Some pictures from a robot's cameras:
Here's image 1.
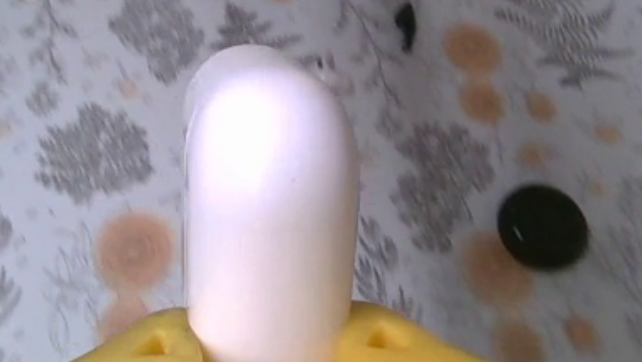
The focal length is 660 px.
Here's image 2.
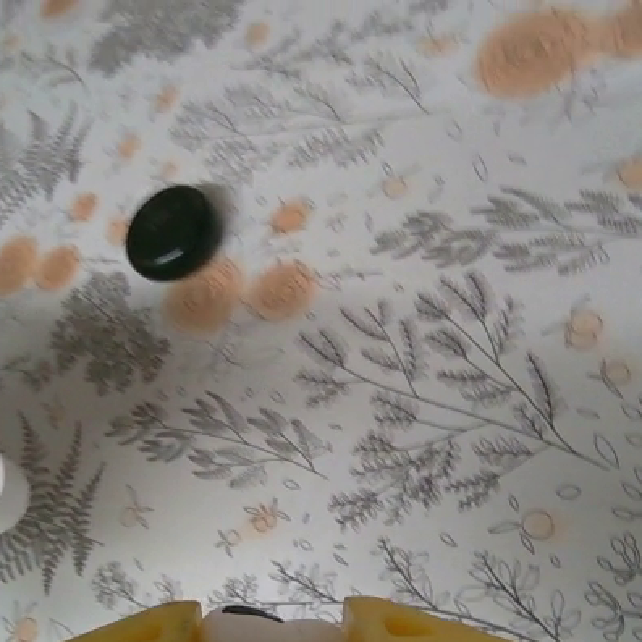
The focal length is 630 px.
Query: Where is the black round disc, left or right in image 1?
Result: right
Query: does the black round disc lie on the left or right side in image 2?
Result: left
